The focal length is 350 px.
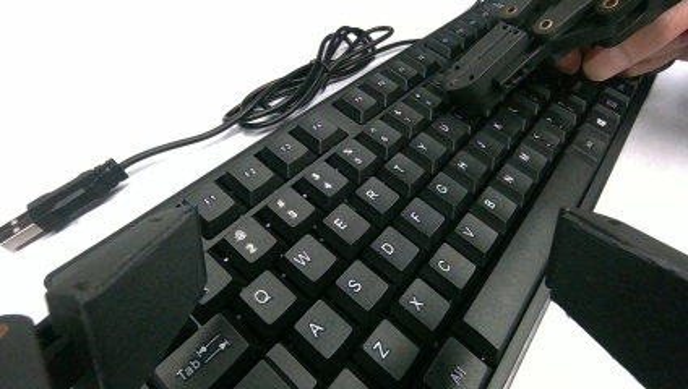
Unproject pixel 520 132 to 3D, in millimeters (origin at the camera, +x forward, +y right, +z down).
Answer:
(179, 90, -32)

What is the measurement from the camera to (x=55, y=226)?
133 mm

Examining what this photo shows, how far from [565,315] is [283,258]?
0.372ft

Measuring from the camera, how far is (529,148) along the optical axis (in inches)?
6.69

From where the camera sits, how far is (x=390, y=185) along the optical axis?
0.15 m

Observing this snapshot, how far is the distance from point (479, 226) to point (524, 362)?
2.02 inches

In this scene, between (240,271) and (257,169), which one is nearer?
(240,271)

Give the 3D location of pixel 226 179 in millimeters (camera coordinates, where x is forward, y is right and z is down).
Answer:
(137, -46, -6)

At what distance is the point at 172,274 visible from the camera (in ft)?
0.24

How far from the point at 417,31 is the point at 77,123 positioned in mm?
225

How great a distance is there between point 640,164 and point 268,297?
0.726ft

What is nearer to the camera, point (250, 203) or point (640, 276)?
point (640, 276)

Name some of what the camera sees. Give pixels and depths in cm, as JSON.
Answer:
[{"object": "USB plug", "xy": [20, 229], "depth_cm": 12.8}]

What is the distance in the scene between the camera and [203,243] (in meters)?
0.12

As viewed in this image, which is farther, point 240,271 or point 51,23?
point 51,23

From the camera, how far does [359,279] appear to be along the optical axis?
0.12 metres

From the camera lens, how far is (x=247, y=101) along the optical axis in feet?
0.61

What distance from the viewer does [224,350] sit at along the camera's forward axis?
0.10 m
